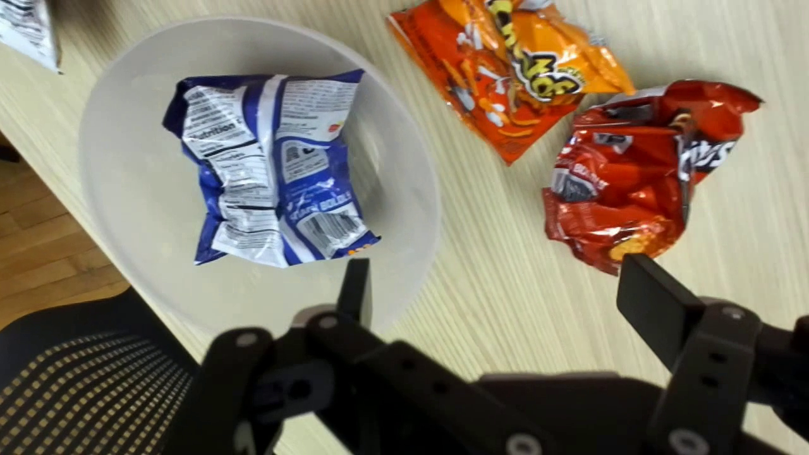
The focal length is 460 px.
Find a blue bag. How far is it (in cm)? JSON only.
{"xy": [271, 171], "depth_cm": 26.7}
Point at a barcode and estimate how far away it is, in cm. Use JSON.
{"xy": [330, 228], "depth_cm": 30.8}
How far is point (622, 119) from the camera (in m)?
0.27
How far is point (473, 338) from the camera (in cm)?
38.9
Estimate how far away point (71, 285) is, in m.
1.37
